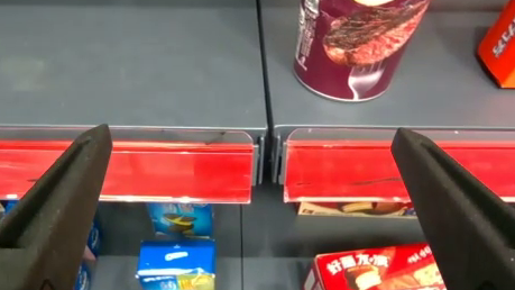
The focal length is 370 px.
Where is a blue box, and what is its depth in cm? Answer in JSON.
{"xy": [176, 263], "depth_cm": 44.8}
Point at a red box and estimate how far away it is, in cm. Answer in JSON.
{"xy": [376, 282], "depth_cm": 45.6}
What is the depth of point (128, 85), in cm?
24.3
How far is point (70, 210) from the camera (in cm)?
9.1
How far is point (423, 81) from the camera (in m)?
0.241
